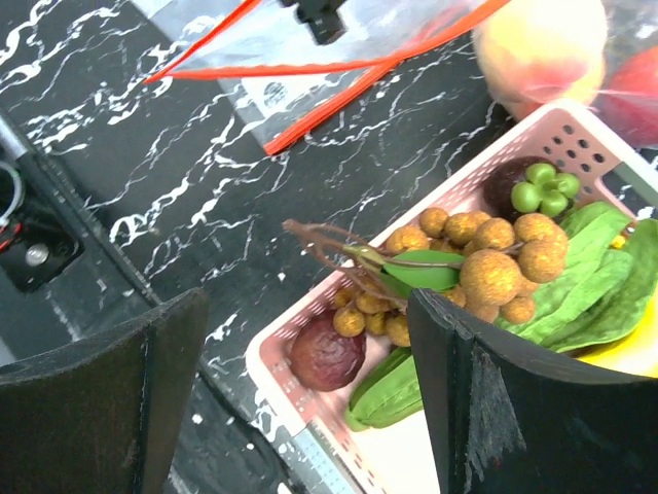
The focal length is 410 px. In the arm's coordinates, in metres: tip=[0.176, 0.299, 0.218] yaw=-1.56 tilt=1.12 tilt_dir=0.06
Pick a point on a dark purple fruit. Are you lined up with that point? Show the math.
Dark purple fruit: pixel (327, 359)
Going straight down, the gripper lands at: (334, 321)
Error right in the image: about -0.006 m
Error up in the image: about -0.025 m
Image right, in the arm's axes = (cos(yaw), sin(yaw)) = (cos(-1.56), sin(-1.56)) = (0.011, -1.000)
Image up, in the arm's axes = (-sin(yaw), cos(yaw)) = (1.000, 0.011)
Move = error right * image right + error up * image up = -0.006 * (0.011, -1.000) + (-0.025) * (1.000, 0.011) = (-0.025, 0.006) m
Target = tip + move = (0.176, 0.299) + (-0.025, 0.006) = (0.151, 0.305) m
Distance to move = sqrt((-0.025)^2 + 0.006^2) = 0.026 m
Lined up (within 0.02 m)? 0.026 >= 0.02, so no
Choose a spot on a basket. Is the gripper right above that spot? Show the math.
Basket: pixel (562, 133)
Going straight down, the gripper lands at: (334, 321)
Error right in the image: about 0.171 m
Error up in the image: about 0.136 m
Image right, in the arm's axes = (cos(yaw), sin(yaw)) = (cos(-1.56), sin(-1.56)) = (0.011, -1.000)
Image up, in the arm's axes = (-sin(yaw), cos(yaw)) = (1.000, 0.011)
Move = error right * image right + error up * image up = 0.171 * (0.011, -1.000) + 0.136 * (1.000, 0.011) = (0.138, -0.170) m
Target = tip + move = (0.176, 0.299) + (0.138, -0.170) = (0.314, 0.129) m
Distance to move = sqrt(0.138^2 + (-0.170)^2) = 0.219 m
Lined up (within 0.02 m)? 0.219 >= 0.02, so no
